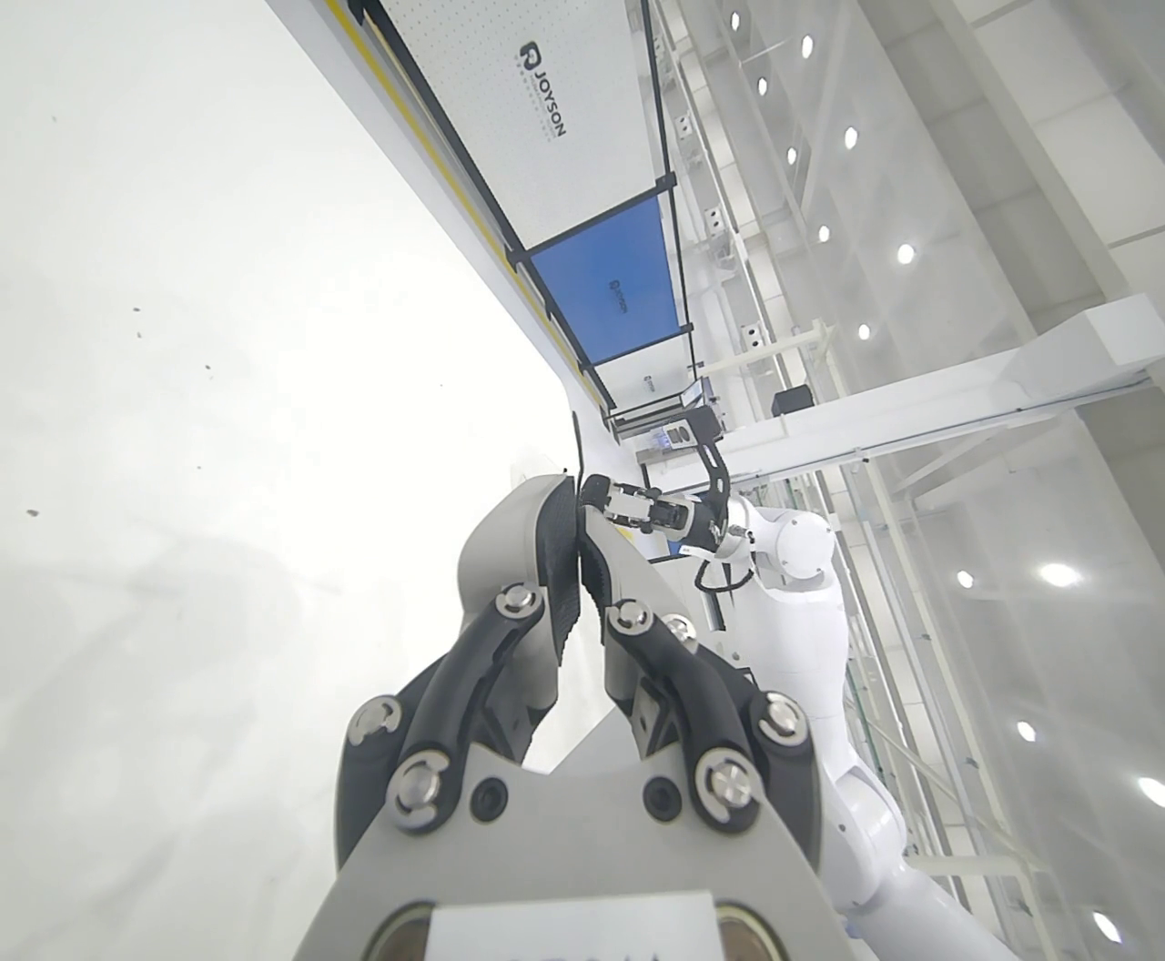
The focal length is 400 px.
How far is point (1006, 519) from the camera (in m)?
2.928
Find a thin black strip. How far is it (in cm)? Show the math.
Location: (665, 181)
Edge pixels: (518, 259), (674, 178)
Apparent span = √((674 − 518)² + (259 − 178)²) = 176 px
Physical span ≈ 82.1 cm
Distance from the camera = focal length × physical span / apparent span = 400 × 82.1 / 176 = 186.6 cm
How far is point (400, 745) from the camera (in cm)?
6.9
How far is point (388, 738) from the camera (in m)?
0.070
